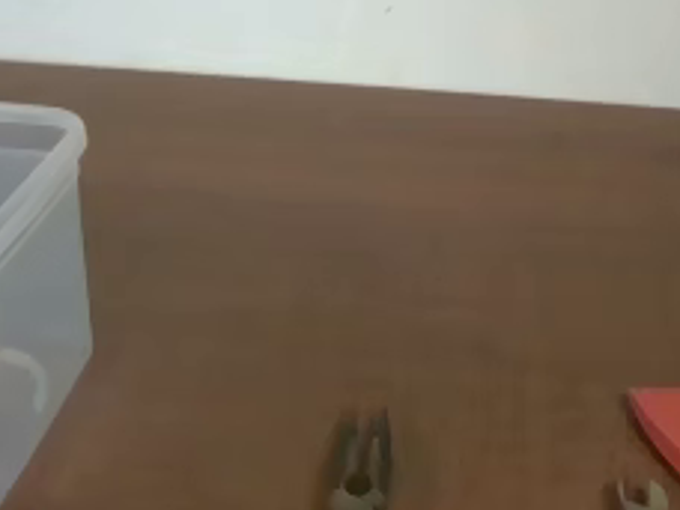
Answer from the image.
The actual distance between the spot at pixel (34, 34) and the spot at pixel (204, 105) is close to 0.142 m.
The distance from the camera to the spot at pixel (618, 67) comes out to 0.597 m.
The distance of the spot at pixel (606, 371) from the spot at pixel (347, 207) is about 0.171 m.
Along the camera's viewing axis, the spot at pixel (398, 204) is 0.503 m out.
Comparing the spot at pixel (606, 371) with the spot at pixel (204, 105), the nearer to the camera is the spot at pixel (606, 371).
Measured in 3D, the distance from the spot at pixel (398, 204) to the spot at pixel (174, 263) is 0.119 m.
